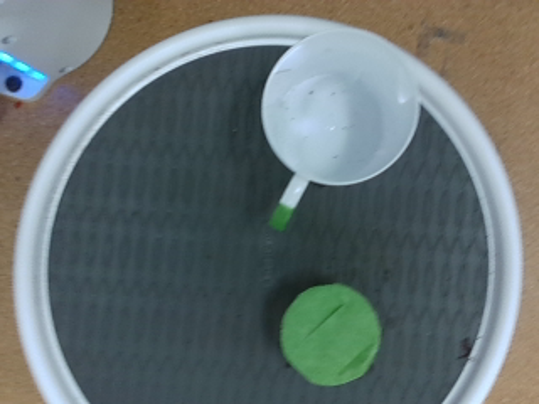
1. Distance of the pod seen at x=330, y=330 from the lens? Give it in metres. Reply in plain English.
From where the picture was taken, the pod seen at x=330, y=330 is about 0.28 metres away.
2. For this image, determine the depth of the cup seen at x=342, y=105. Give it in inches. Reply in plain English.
The distance between the lens and the cup seen at x=342, y=105 is 12 inches.
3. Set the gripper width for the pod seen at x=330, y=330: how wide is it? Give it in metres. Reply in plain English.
The pod seen at x=330, y=330 measures 0.05 metres across.
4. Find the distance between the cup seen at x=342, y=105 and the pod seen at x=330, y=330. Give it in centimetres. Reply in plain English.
Taking depth into account, the cup seen at x=342, y=105 and the pod seen at x=330, y=330 are 13 centimetres apart.
